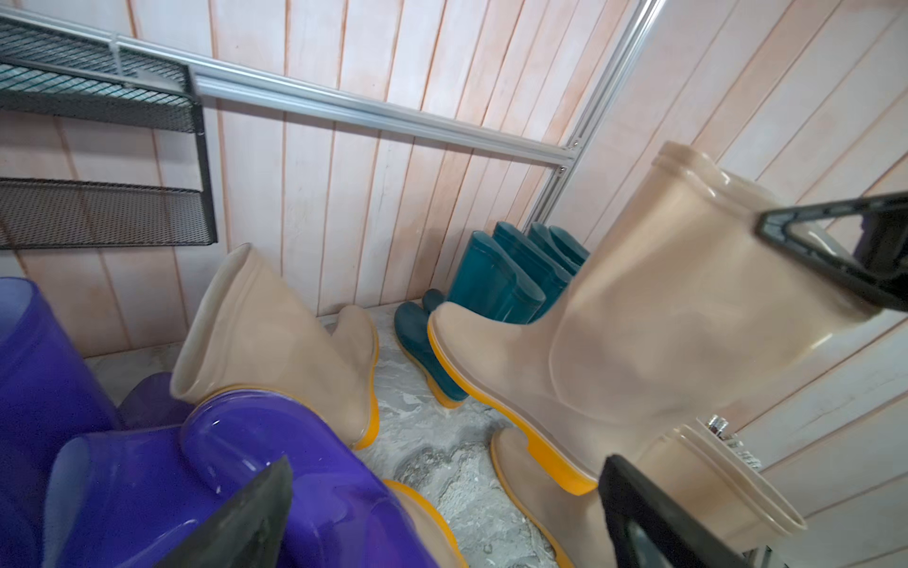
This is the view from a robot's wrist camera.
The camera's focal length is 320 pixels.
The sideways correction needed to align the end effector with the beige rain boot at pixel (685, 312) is 18.0 cm to the right.
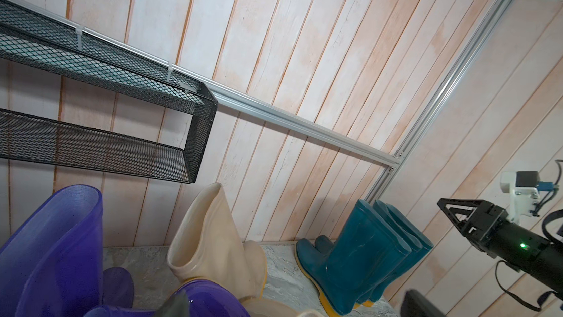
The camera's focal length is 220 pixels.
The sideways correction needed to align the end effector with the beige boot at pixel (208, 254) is 11.7 cm to the left.
